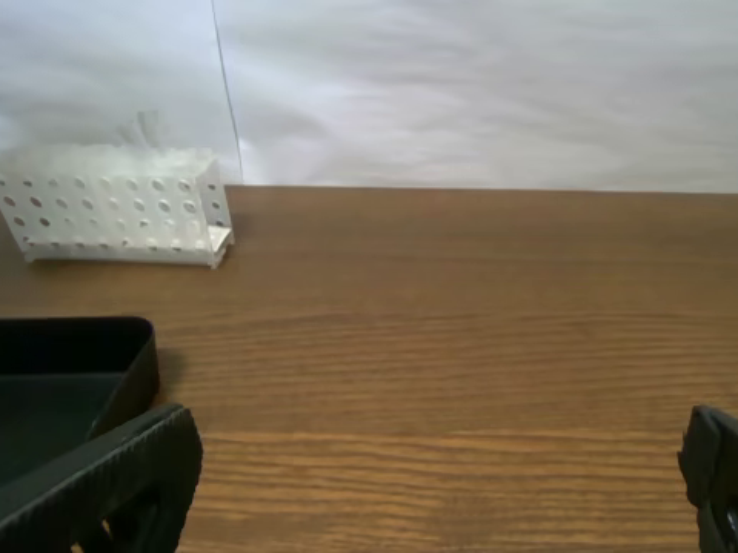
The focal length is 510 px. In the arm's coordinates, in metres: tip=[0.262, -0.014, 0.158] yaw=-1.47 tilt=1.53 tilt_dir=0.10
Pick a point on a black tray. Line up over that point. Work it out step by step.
Black tray: at (53, 377)
Going straight down, the gripper lands: below the picture
Error right in the picture ~ -0.260 m
Error up in the picture ~ 0.183 m
Picture right, in the arm's axes = (cos(yaw), sin(yaw)) = (cos(-1.47), sin(-1.47)) = (0.101, -0.995)
Picture up, in the arm's axes = (-sin(yaw), cos(yaw)) = (0.995, 0.101)
Move = error right * picture right + error up * picture up = -0.260 * (0.101, -0.995) + 0.183 * (0.995, 0.101) = (0.156, 0.277) m
Goal = tip + move = (0.262, -0.014) + (0.156, 0.277) = (0.418, 0.263) m
Length of the move = sqrt(0.156**2 + 0.277**2) = 0.318 m
Lined up before moving (within 0.02 m)? 0.318 >= 0.02, so no
